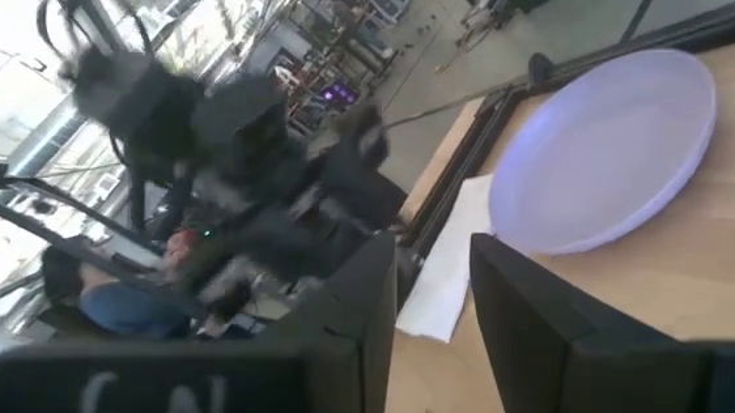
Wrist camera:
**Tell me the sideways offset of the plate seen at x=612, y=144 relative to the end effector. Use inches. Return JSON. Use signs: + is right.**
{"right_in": 8.6}

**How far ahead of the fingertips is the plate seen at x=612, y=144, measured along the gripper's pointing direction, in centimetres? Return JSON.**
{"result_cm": 35.5}

